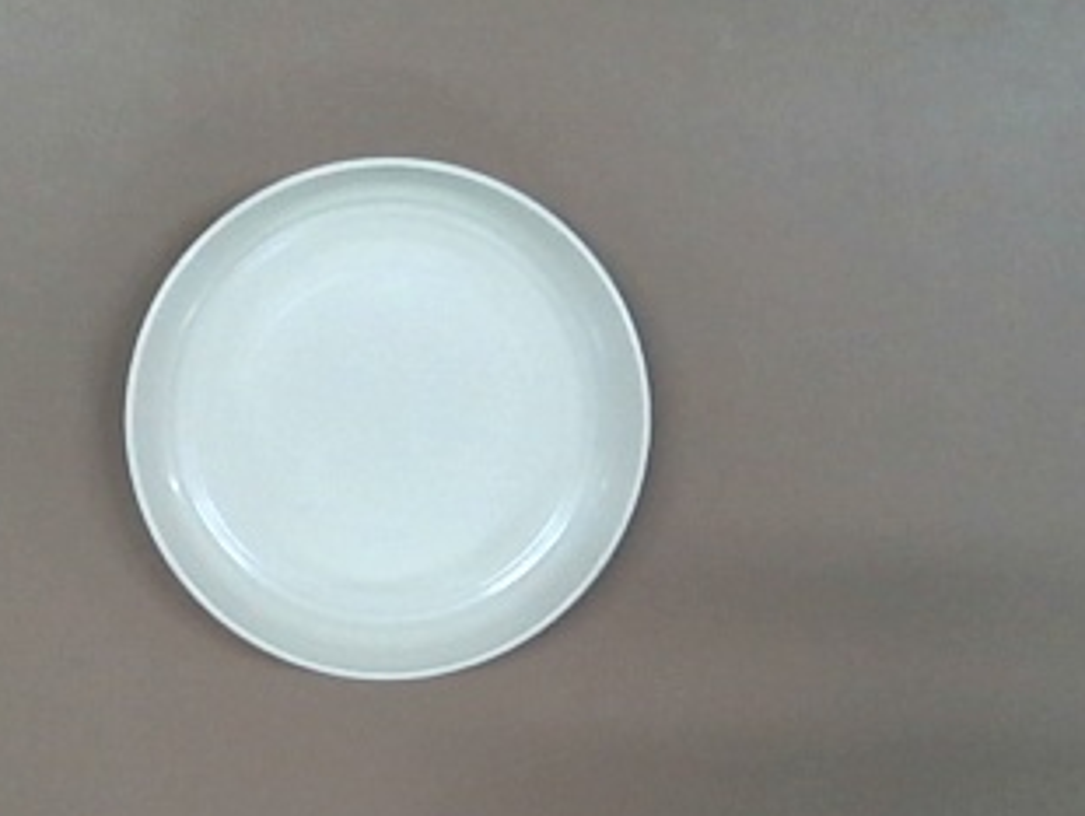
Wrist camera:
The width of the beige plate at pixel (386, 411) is 200 millimeters.
